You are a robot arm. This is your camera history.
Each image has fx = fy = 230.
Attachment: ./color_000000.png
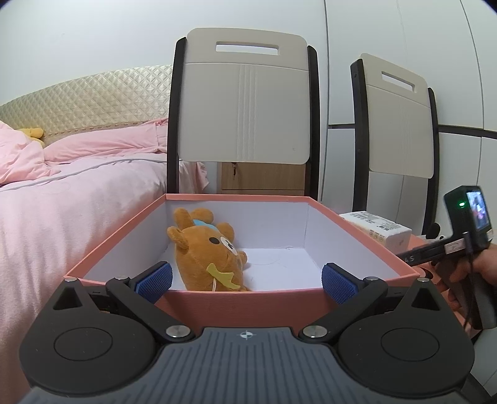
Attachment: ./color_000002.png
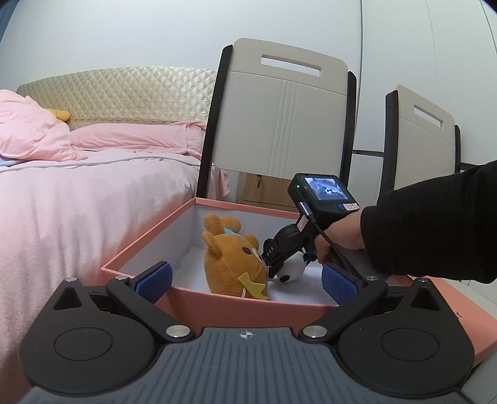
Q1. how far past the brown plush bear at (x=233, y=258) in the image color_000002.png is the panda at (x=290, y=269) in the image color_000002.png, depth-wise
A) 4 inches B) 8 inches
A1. A

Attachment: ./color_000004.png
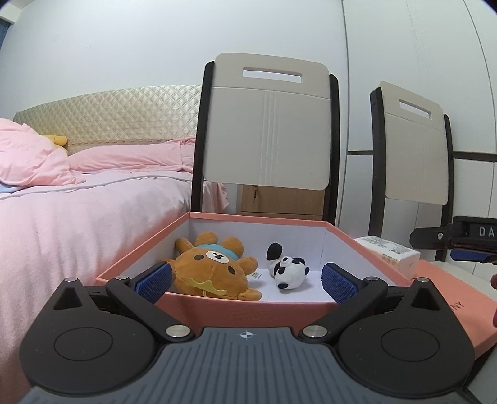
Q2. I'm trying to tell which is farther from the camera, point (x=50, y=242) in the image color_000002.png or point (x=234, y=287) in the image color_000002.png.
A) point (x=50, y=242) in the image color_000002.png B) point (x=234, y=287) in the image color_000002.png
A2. B

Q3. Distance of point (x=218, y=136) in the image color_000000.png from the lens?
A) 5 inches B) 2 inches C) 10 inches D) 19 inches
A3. D

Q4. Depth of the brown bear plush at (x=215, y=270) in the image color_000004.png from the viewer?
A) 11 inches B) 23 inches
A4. A

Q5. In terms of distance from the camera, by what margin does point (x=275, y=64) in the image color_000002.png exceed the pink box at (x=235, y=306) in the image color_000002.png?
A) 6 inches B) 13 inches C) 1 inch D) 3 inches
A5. B

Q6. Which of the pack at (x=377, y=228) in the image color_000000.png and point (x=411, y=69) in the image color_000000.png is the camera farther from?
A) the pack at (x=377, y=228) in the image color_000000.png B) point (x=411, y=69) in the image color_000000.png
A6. B

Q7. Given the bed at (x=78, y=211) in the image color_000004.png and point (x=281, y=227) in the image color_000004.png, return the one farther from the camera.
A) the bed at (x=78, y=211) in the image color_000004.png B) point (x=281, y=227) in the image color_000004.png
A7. B

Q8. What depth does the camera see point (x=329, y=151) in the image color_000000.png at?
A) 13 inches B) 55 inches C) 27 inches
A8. B

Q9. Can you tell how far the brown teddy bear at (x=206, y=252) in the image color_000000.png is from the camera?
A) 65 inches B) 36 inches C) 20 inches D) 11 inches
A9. D

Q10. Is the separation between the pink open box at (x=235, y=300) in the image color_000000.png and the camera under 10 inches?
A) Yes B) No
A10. A

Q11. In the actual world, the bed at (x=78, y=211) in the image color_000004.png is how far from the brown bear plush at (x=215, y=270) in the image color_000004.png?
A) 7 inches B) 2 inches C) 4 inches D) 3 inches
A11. A

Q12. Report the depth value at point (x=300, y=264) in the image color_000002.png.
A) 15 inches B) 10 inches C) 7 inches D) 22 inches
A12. A

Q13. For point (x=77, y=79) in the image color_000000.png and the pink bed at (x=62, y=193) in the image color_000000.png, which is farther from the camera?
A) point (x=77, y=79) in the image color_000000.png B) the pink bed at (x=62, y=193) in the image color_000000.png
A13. A

